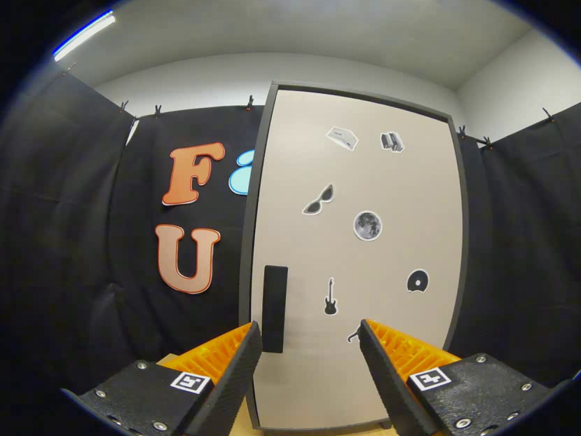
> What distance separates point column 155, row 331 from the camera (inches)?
29.0 in
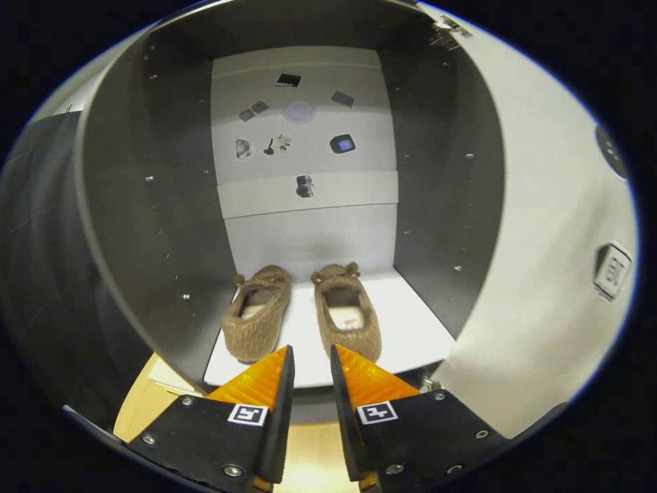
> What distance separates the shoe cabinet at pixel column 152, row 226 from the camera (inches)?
7.0 in
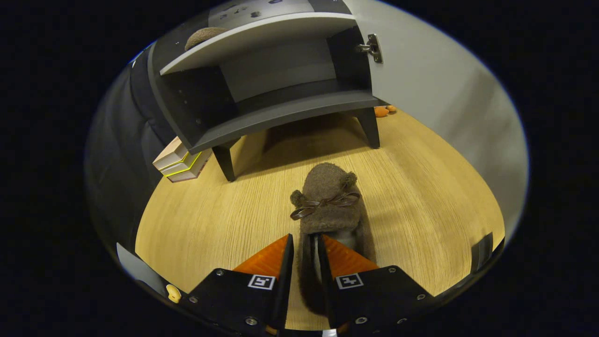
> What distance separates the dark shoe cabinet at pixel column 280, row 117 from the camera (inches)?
7.5 in
